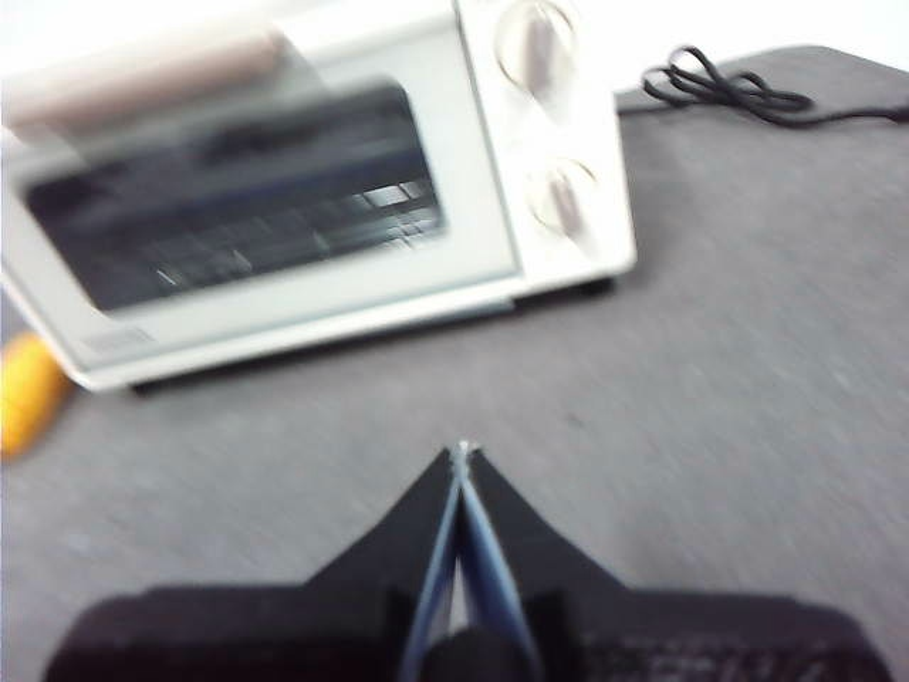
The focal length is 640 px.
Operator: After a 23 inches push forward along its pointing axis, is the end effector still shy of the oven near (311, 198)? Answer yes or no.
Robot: no
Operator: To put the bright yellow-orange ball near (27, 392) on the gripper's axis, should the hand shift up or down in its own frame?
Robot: down
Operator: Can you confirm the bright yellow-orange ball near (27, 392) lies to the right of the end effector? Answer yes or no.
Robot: no
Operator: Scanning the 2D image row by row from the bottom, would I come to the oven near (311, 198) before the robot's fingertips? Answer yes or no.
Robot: no
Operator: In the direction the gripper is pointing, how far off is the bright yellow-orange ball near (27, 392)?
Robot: 11 inches
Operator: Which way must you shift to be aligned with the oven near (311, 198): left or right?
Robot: left
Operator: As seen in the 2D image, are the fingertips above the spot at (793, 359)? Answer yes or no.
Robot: no
